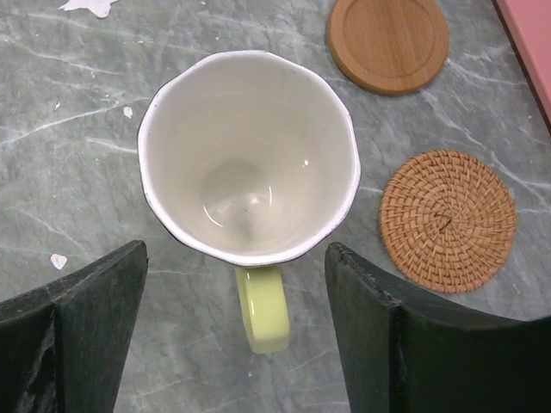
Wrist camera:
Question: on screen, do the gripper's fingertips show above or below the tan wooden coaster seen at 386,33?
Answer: below

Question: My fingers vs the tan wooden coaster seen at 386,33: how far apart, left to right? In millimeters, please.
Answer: 104 mm right

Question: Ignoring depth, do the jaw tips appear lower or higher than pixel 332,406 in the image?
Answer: higher

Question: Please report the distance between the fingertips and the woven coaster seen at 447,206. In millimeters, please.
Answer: 178 mm

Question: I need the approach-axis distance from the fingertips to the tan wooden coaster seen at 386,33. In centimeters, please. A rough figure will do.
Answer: 19 cm

